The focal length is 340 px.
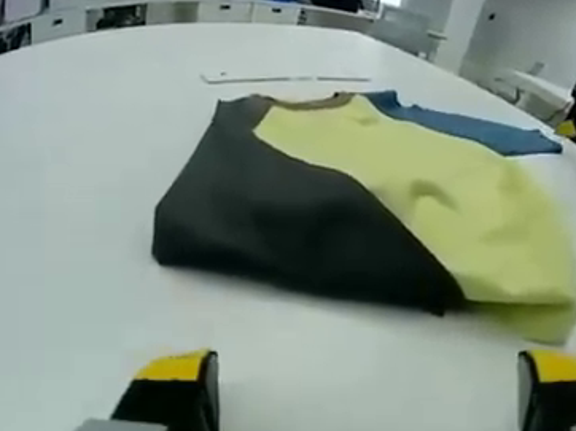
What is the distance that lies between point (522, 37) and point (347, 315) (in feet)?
17.372

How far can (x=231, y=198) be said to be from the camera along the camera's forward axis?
0.199 metres

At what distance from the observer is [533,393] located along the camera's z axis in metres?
0.070

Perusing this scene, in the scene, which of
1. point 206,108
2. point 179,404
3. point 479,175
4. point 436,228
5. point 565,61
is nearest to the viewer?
point 179,404

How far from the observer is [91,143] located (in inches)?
10.81

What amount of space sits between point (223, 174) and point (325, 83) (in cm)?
32.8

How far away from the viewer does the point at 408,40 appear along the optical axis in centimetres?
245.4

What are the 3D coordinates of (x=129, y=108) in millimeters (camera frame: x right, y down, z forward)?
(-187, -117, 340)

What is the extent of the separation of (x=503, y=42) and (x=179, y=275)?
540.3 centimetres

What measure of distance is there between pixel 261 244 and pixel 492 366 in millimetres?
142

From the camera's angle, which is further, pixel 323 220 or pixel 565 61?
pixel 565 61

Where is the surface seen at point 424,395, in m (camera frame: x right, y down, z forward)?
(0.060, 0.086, 0.132)

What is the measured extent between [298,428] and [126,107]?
0.363 meters

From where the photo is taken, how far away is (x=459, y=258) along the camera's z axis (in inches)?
6.74

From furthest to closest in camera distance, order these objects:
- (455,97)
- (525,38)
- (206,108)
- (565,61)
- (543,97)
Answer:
(525,38)
(565,61)
(543,97)
(455,97)
(206,108)

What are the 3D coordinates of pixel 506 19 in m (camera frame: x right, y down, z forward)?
(3.044, -2.977, 3.539)

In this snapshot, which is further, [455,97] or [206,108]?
[455,97]

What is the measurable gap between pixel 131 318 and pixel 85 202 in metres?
0.109

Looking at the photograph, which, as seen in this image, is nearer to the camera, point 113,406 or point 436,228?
point 113,406

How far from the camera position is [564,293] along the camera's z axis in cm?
14.4

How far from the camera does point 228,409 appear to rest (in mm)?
123

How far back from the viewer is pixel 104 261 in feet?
0.578

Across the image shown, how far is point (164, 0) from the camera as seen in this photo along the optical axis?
1.811 meters
